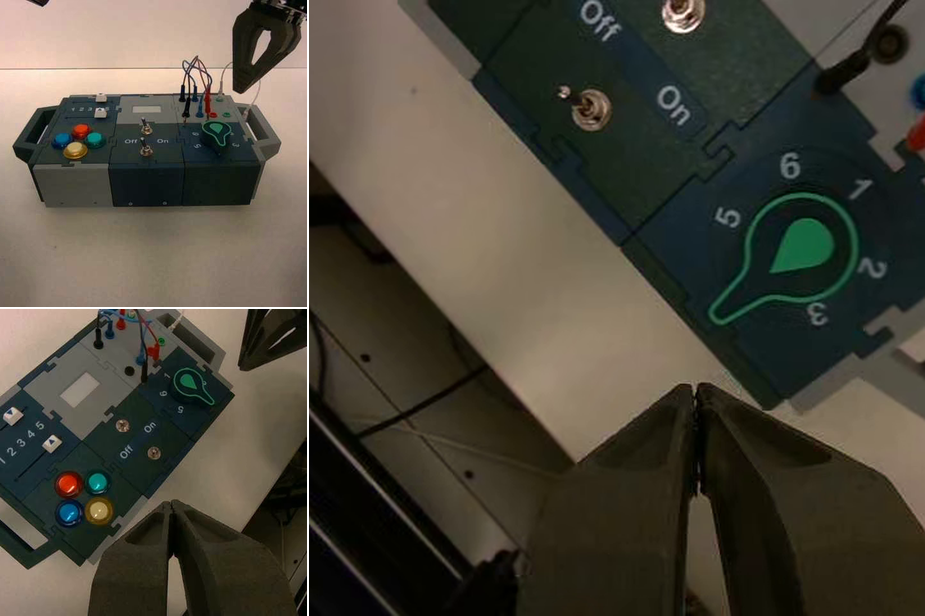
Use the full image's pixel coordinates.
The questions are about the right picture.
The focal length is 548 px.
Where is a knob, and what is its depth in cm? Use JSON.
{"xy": [787, 253], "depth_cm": 20.6}
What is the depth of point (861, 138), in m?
0.210
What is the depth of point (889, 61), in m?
0.201
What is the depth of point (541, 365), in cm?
36.5
